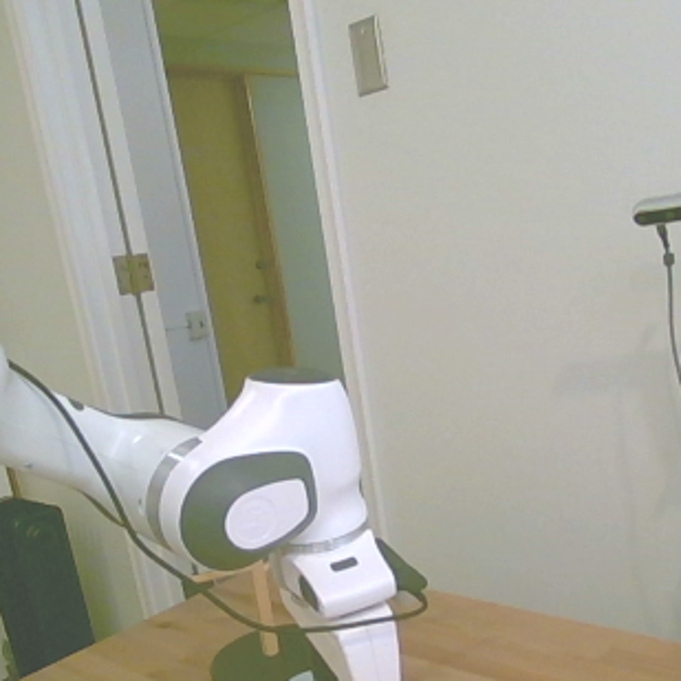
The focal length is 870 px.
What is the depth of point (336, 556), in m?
0.685
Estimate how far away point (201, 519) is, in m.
0.593
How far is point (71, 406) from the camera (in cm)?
63.6
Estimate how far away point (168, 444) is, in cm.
64.1
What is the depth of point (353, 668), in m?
0.660
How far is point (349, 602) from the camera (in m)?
0.654
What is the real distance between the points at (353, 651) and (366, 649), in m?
0.011
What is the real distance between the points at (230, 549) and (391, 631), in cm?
14.6
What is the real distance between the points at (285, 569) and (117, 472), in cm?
14.9
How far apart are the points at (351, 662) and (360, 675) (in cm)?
1.4
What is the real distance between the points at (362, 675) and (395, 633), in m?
0.040
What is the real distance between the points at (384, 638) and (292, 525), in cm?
11.6
